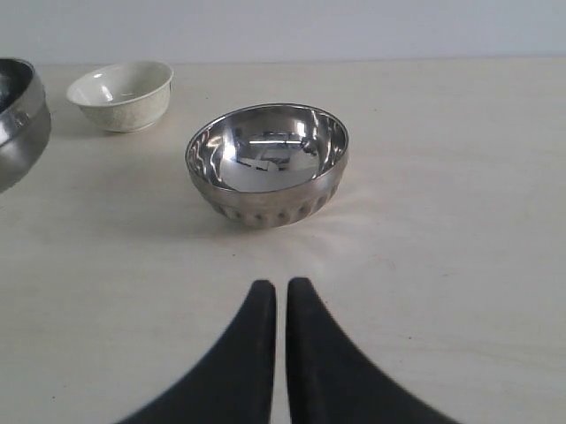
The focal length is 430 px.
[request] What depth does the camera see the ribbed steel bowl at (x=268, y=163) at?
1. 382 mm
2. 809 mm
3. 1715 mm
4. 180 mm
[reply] 1. 382 mm
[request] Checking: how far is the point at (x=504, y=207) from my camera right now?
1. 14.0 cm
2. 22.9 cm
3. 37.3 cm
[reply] 3. 37.3 cm
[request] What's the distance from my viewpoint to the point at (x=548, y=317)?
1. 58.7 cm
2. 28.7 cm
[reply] 2. 28.7 cm
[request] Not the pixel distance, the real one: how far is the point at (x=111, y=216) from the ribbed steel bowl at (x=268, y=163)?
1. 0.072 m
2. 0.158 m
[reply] 2. 0.158 m
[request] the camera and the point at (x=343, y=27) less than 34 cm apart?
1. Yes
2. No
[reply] 2. No
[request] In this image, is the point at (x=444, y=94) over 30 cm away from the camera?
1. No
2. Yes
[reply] 2. Yes
